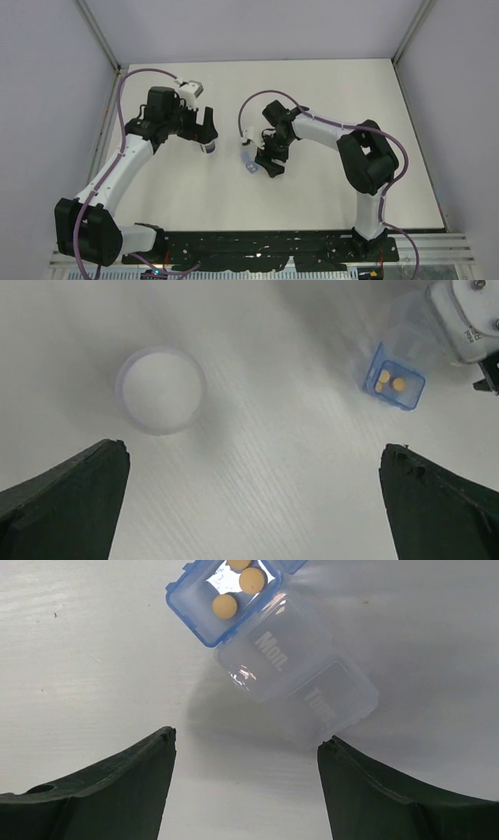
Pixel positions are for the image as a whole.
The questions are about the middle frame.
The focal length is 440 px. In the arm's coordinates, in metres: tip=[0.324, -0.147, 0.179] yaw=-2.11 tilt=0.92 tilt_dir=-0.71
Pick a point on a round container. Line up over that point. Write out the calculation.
Round container: at (160, 389)
Where the gripper would land: (203, 429)
Error right in the picture ≈ -0.030 m
Error up in the picture ≈ 0.024 m
Picture right, in the arm's axes = (cos(yaw), sin(yaw)) = (cos(-2.11), sin(-2.11)) = (-0.513, -0.858)
Picture up, in the arm's axes = (-sin(yaw), cos(yaw)) = (0.858, -0.513)
Move = error right × picture right + error up × picture up = -0.030 × (-0.513, -0.858) + 0.024 × (0.858, -0.513) = (0.036, 0.013) m
New position = tip + move = (0.324, -0.147) + (0.036, 0.013) = (0.360, -0.134) m
Length of the move = √(0.036² + 0.013²) = 0.038 m
Lined up already (within 0.02 m)? 0.038 ≥ 0.02, so no
